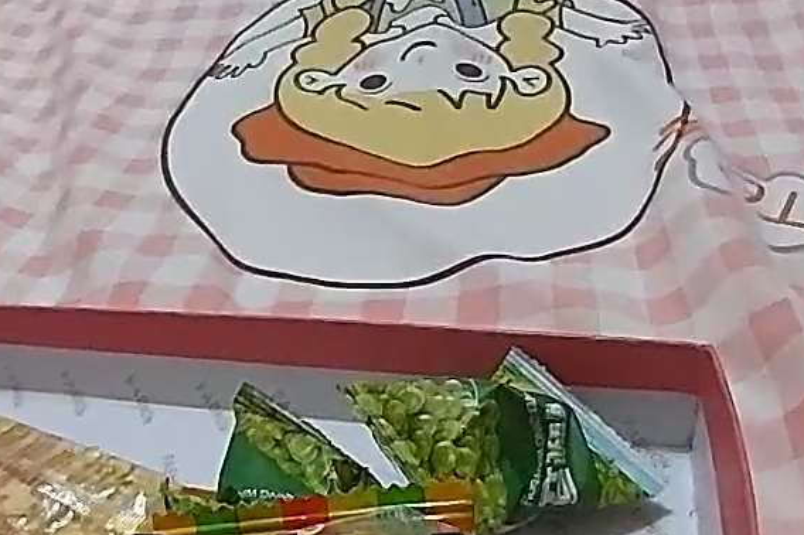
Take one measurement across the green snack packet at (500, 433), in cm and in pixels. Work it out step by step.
True size ≈ 3.5 cm
Endpoints: (487, 379), (523, 521)
Size in the image = √((523 − 487)² + (521 − 379)²) = 146 px
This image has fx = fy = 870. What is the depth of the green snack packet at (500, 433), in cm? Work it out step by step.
Distance from the camera = focal length × true size / size in the image = 870 × 3.5 / 146 = 20.9 cm
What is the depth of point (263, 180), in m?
0.408
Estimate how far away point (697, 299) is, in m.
0.275
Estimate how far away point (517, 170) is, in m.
0.386
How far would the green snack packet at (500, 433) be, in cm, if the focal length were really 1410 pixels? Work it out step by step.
Distance from the camera = focal length × true size / size in the image = 1410 × 3.5 / 146 = 33.8 cm
